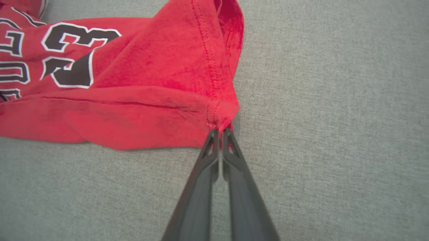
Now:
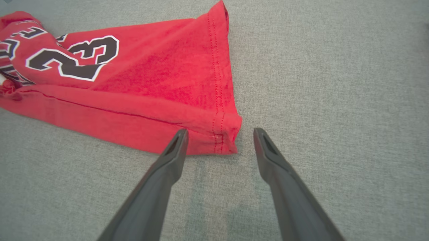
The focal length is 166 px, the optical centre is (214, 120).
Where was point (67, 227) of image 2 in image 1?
[71, 231]
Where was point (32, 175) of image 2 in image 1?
[33, 173]
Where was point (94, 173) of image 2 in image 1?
[100, 176]
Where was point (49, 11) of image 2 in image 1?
out of view
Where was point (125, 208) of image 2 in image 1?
on the gripper
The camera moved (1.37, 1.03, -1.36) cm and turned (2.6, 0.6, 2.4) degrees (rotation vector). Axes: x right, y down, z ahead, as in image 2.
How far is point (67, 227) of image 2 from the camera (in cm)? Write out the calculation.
Match in image 1: (71, 231)
Lens distortion: too large to triangulate
Depth by eye ≈ 15.1 cm
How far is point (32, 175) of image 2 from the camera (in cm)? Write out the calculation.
Match in image 1: (33, 173)
Lens distortion: too large to triangulate
Depth by eye ≈ 16.8 cm
